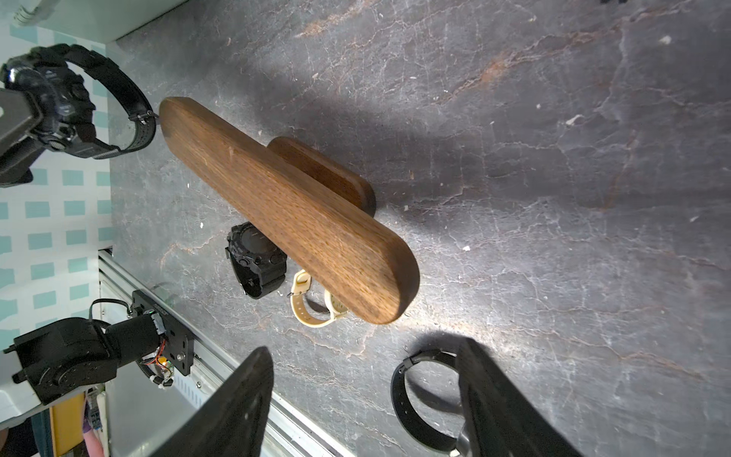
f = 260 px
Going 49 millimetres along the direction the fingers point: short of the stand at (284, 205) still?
yes
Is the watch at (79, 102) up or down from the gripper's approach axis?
To aim directly at the watch at (79, 102), the end effector must shift, in its own frame, up.
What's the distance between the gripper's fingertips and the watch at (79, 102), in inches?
The fingertips are 9.7 inches from the watch at (79, 102).
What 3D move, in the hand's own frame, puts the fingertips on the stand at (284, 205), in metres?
The fingertips will meet the stand at (284, 205) after a gripper-frame move of 0.047 metres to the left, 0.026 metres up and 0.082 metres forward.
